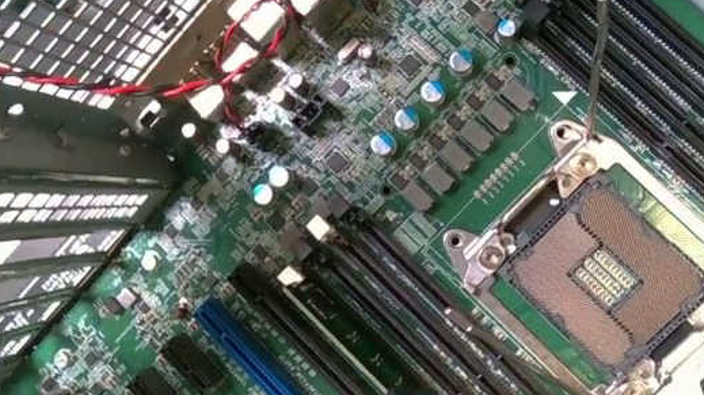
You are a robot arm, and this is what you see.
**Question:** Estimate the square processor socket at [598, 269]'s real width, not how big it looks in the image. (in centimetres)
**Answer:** 5.8

